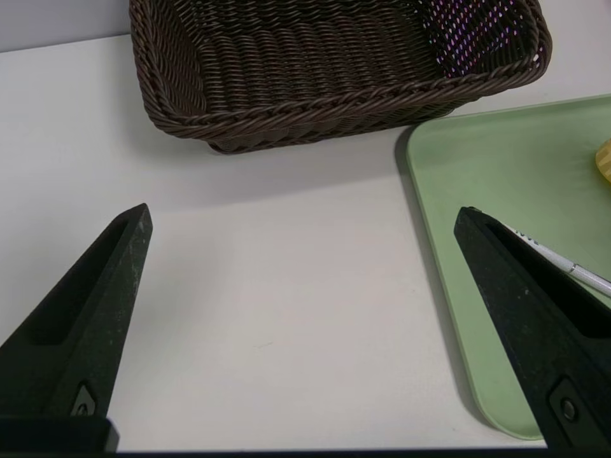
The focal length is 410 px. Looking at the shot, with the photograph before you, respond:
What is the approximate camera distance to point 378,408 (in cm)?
31.2

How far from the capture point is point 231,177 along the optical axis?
0.373 meters

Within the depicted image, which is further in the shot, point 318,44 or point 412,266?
point 318,44

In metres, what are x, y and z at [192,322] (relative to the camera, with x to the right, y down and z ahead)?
(-0.092, 0.076, 0.327)

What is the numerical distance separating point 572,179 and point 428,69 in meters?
0.164

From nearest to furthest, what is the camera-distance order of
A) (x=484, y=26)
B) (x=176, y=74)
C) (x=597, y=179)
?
(x=176, y=74), (x=484, y=26), (x=597, y=179)

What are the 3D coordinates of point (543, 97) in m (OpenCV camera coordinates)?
(0.232, -0.129, 0.419)

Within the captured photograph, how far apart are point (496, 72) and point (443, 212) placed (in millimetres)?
119

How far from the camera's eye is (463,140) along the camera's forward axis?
0.393 metres

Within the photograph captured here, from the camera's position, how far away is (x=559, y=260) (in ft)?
1.154

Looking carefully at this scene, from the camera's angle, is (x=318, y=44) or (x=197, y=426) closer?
(x=197, y=426)

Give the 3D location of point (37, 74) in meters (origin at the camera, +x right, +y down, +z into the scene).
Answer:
(-0.281, -0.162, 0.405)

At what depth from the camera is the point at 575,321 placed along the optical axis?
0.283ft

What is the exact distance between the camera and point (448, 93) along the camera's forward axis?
0.964 feet

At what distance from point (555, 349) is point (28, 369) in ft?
0.319

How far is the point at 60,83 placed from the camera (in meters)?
0.402

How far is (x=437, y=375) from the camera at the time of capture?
1.056 feet

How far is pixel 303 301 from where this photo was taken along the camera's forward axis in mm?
337

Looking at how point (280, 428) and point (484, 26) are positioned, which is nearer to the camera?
point (280, 428)

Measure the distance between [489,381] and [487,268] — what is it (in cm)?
25.2

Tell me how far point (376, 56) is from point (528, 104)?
15.5 cm

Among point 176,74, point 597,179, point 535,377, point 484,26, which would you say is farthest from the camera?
point 597,179

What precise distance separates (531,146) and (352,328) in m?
0.239
